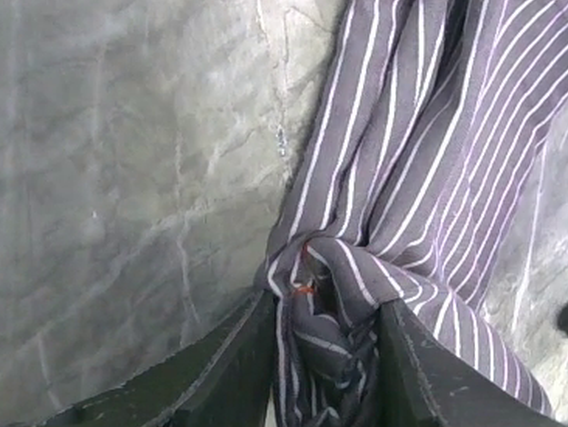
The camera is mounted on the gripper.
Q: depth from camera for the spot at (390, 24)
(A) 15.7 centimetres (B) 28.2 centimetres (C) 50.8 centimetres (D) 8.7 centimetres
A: (A) 15.7 centimetres
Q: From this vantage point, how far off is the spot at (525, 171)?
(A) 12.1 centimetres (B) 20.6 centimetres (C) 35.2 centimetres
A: (B) 20.6 centimetres
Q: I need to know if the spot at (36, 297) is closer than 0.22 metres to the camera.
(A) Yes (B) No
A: (A) Yes
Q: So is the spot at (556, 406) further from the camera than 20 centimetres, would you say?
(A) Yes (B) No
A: (A) Yes
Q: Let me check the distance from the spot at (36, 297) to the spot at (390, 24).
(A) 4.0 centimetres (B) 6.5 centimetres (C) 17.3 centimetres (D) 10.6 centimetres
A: (D) 10.6 centimetres
